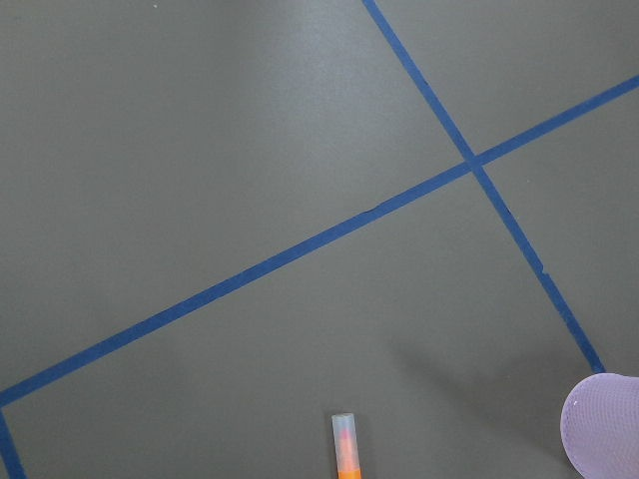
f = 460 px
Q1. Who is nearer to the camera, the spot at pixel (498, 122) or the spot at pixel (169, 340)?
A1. The spot at pixel (169, 340).

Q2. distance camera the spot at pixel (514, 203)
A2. ~37.9 centimeters.

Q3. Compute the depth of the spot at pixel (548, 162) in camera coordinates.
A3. ~38.9 centimeters.

